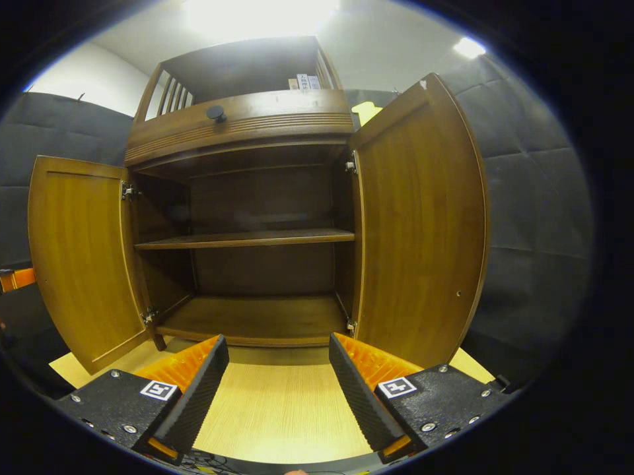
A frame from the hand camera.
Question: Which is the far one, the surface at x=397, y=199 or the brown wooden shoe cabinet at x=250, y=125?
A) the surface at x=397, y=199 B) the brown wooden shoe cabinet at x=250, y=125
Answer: B

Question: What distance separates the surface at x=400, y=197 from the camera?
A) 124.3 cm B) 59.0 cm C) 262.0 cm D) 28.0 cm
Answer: D

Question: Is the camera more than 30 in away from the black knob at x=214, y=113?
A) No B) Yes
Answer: A

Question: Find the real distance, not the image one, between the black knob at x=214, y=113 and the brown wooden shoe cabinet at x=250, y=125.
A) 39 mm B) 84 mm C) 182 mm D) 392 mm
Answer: B

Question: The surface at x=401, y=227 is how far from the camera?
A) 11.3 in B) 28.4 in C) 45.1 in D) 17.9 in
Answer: A

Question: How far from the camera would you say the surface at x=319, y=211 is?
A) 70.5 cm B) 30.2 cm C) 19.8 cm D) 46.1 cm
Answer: A

